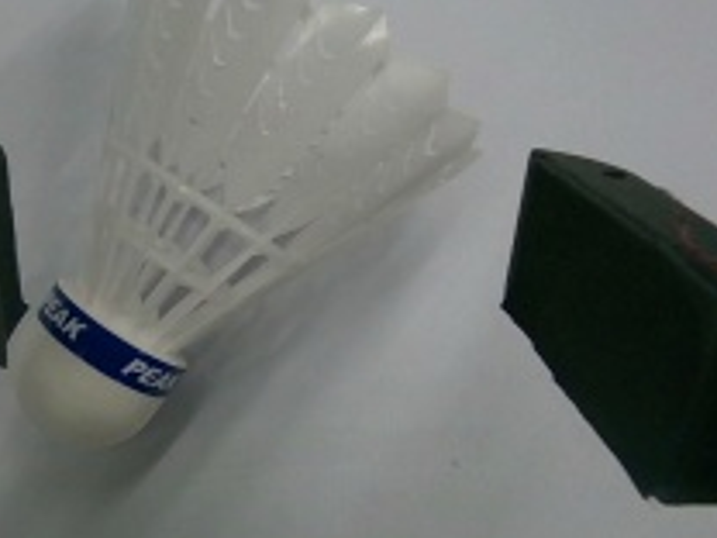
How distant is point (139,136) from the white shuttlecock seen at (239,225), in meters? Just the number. 0.02
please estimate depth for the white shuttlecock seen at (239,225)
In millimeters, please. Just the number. 104
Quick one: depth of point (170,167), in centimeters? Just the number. 10
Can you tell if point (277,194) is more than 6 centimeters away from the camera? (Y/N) Y
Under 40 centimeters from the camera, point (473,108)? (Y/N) Y
